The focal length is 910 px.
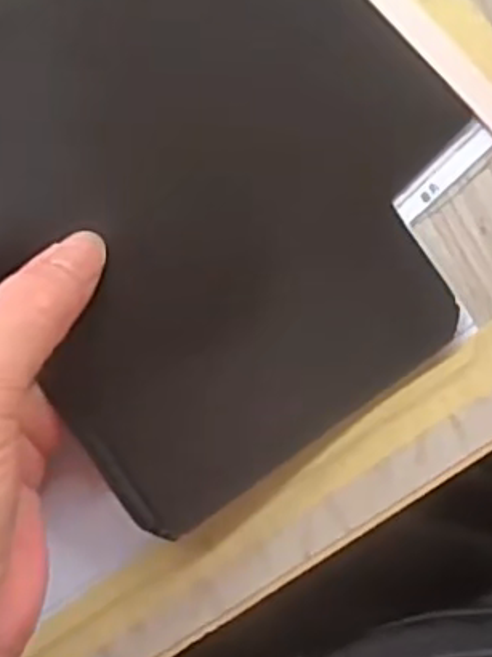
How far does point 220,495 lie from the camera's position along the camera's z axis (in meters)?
0.283

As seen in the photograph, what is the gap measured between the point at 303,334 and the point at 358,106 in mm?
72

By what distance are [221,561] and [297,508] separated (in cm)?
3.0

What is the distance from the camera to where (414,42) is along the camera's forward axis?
271 millimetres

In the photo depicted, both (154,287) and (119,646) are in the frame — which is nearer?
(154,287)

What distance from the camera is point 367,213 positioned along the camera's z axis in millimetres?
279

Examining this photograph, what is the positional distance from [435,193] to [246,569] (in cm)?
13.4

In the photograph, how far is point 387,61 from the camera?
10.69 inches

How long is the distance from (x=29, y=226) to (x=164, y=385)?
0.061 meters

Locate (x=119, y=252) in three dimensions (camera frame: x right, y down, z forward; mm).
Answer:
(-37, -23, 274)

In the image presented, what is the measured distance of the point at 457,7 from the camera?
0.270 meters

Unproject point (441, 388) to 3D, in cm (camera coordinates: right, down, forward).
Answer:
(6.2, 1.9, 28.3)

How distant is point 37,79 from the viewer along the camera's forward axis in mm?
271

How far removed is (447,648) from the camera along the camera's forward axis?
14.04 inches

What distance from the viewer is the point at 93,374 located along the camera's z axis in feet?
0.903

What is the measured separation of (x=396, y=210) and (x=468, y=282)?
0.032 m

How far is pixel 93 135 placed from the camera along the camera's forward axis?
0.272 metres

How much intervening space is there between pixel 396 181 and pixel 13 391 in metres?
0.127

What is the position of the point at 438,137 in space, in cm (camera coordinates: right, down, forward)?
(6.0, -5.9, 27.4)
